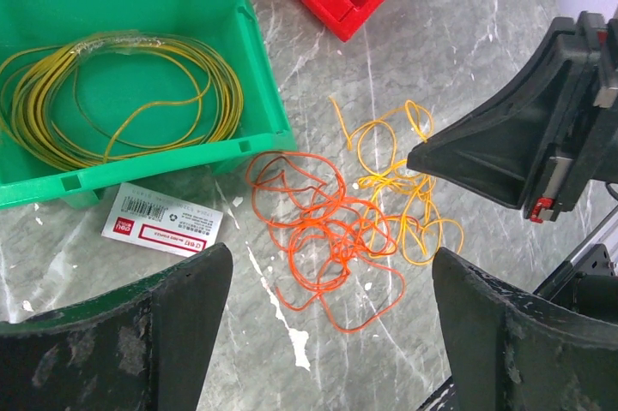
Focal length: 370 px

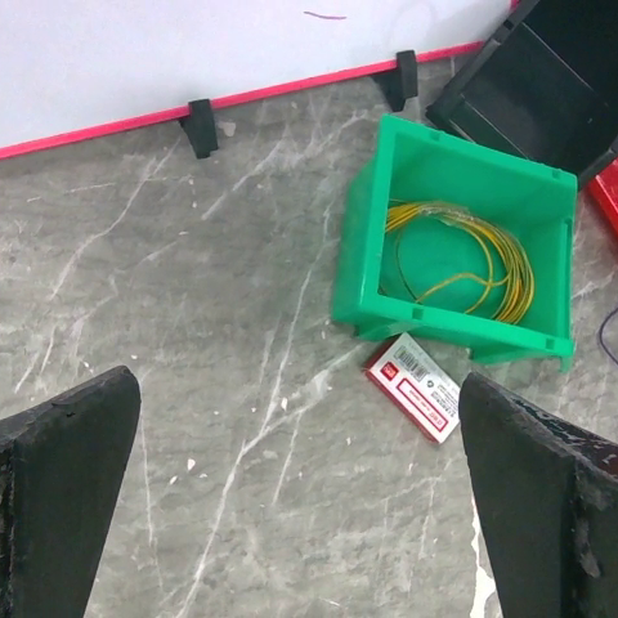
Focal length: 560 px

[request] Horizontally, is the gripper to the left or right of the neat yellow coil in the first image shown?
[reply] Right.
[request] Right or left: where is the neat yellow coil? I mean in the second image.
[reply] Right.
